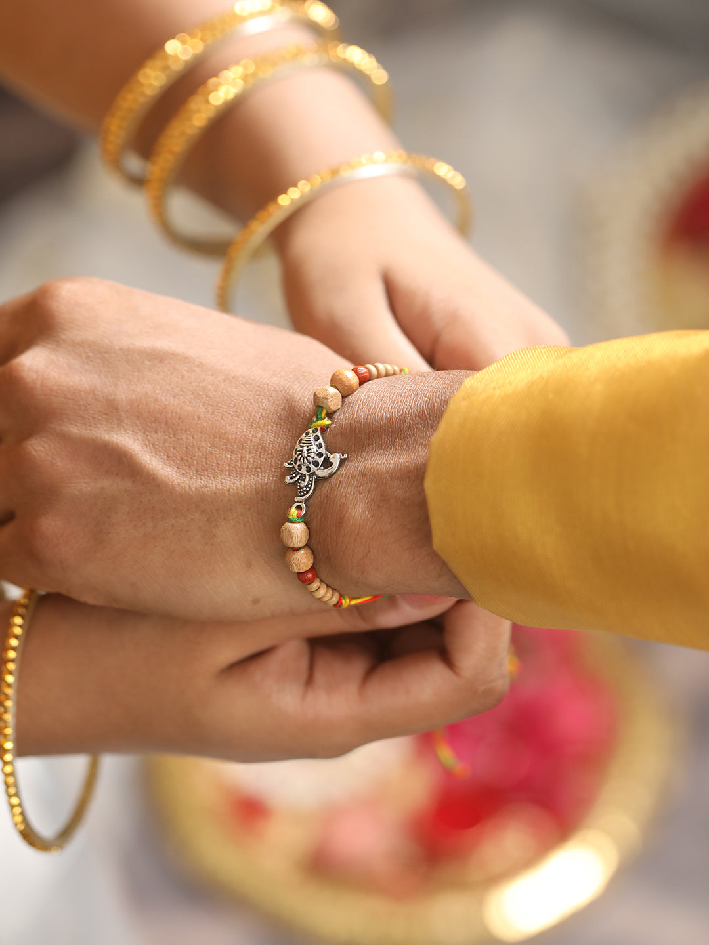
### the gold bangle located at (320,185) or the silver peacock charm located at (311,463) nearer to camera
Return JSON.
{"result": "silver peacock charm"}

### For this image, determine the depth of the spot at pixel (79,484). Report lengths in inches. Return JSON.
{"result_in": 12.3}

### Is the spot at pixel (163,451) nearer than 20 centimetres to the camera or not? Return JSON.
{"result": false}

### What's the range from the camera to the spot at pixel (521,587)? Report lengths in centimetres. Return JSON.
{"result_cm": 26.0}

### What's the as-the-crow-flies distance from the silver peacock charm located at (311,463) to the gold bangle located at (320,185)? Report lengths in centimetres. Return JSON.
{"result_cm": 10.2}

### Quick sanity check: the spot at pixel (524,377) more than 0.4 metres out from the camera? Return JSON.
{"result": false}

